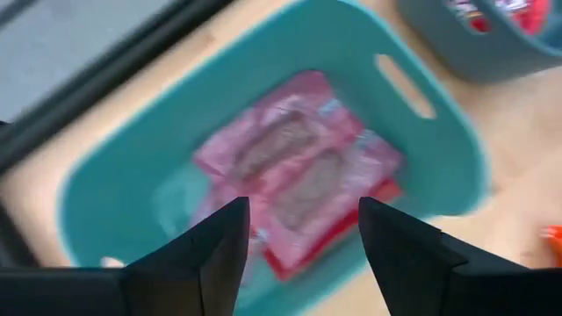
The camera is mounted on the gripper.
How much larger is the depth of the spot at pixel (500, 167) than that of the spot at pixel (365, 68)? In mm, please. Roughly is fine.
approximately 36 millimetres
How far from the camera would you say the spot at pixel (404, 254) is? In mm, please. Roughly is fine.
approximately 75 millimetres
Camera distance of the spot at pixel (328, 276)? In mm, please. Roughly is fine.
approximately 178 millimetres
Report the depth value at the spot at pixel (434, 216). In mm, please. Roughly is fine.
approximately 157 millimetres
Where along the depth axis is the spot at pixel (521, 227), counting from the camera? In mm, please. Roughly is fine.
approximately 210 millimetres
